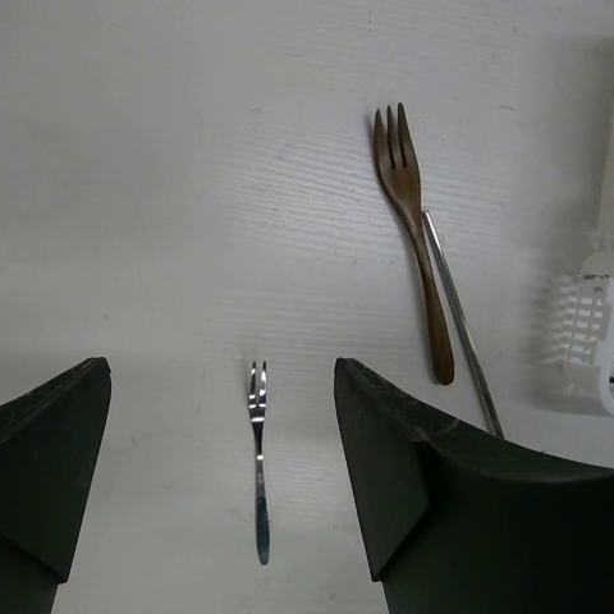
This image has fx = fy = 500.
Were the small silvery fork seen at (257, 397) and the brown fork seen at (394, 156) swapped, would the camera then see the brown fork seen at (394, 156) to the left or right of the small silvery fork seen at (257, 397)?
left

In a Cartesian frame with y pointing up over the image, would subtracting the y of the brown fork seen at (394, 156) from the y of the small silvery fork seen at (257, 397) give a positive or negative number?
negative

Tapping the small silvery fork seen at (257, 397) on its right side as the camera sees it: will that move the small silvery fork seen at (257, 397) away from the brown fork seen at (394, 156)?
yes

